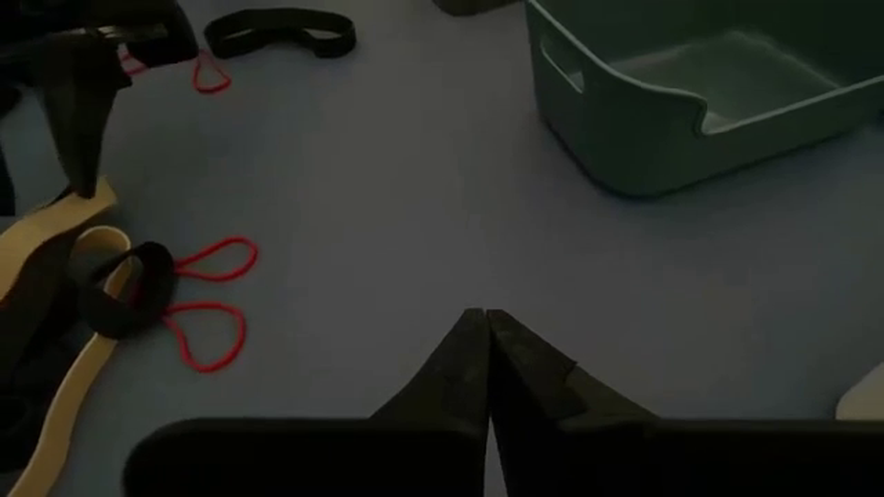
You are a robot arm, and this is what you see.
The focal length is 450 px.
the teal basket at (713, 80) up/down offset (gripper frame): 5.8cm up.
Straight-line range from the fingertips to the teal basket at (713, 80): 28.9cm.
